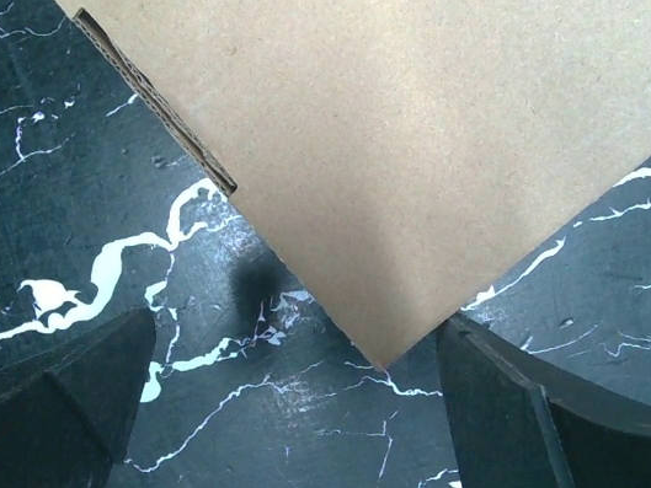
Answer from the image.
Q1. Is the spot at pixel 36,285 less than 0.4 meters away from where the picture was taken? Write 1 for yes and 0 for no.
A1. 1

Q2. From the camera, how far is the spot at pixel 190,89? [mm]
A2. 132

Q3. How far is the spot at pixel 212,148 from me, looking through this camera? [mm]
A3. 132

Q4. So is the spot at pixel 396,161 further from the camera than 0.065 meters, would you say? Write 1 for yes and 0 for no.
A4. 1

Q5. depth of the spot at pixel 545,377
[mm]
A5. 94

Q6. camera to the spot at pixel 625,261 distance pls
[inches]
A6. 8

